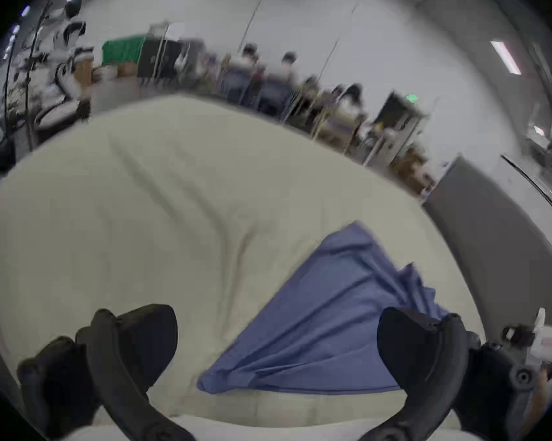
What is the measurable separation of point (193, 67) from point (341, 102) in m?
2.634

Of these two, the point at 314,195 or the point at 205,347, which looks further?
the point at 314,195

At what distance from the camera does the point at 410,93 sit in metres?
3.886

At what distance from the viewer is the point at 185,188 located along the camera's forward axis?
1.398ft

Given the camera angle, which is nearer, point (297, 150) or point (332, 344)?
point (332, 344)

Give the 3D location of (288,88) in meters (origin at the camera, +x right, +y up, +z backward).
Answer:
(0.182, 2.011, -2.341)

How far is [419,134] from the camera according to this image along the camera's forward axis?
4.617m

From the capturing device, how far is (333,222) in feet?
1.886

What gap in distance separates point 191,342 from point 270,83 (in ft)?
9.894

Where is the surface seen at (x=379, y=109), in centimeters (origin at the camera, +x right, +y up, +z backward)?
(317.7, 344.5, -447.9)

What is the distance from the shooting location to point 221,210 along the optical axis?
42.2 cm

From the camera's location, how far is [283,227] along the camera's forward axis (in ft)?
1.519

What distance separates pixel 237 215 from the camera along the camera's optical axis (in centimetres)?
42.9

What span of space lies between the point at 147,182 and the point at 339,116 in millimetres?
2649

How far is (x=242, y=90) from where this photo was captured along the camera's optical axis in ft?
8.700

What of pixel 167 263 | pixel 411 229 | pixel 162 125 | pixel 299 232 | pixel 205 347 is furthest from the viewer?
pixel 411 229

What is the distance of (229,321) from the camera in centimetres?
25.3

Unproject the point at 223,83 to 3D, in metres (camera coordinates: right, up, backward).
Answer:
(-0.907, 2.342, -2.533)

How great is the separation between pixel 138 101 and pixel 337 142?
3666mm

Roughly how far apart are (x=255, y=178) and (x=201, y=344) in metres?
0.487

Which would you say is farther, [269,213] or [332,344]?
[269,213]

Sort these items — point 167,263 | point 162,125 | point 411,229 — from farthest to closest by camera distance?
point 411,229, point 162,125, point 167,263

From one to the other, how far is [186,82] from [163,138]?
3.200m
